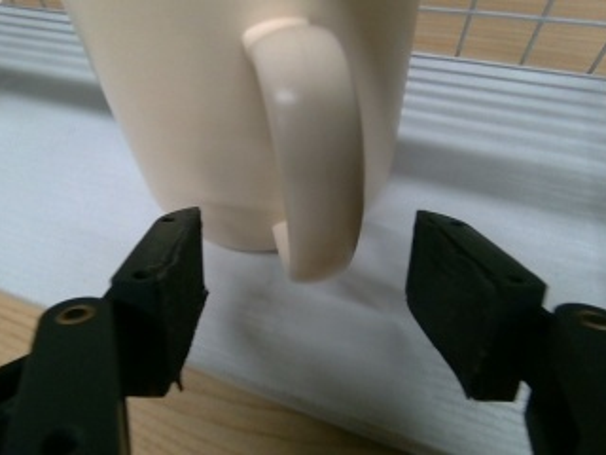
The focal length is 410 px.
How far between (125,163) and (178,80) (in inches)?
3.85

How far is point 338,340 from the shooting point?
11.4 cm

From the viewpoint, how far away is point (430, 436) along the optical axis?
3.97 inches

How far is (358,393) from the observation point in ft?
0.350

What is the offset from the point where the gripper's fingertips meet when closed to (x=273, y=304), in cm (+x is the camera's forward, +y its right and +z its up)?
(0.7, -0.9, -1.6)

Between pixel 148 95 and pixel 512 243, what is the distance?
0.111 metres

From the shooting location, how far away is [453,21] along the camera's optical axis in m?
0.222

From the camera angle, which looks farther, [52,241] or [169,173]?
[52,241]

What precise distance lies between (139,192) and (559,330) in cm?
13.0

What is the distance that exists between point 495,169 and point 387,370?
3.16 inches

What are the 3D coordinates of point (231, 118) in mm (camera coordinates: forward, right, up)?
(71, -12, 19)

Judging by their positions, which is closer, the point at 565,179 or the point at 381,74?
the point at 381,74

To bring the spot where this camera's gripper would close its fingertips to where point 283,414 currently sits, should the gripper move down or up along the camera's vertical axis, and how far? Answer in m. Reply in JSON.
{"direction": "down", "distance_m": 0.047}

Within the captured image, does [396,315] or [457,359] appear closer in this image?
[457,359]

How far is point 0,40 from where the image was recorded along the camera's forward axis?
0.205 metres

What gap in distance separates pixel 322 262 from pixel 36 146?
15.0cm

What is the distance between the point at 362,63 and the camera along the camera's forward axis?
0.072 m

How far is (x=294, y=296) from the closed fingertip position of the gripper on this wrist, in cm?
1.6

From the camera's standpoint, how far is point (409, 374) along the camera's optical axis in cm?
10.9

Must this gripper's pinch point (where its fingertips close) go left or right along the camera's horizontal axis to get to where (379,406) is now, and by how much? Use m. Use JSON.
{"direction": "right", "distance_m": 0.019}

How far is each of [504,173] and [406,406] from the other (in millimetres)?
86

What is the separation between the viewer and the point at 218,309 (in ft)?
0.392

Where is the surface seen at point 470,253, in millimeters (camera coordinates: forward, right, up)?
(77, 30, -5)

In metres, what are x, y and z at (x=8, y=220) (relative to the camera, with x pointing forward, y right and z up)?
(0.140, -0.106, 0.002)

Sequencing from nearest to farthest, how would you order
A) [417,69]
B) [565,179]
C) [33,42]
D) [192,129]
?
[192,129] → [565,179] → [417,69] → [33,42]

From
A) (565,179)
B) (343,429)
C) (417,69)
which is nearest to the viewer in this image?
(343,429)

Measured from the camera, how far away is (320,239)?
64mm
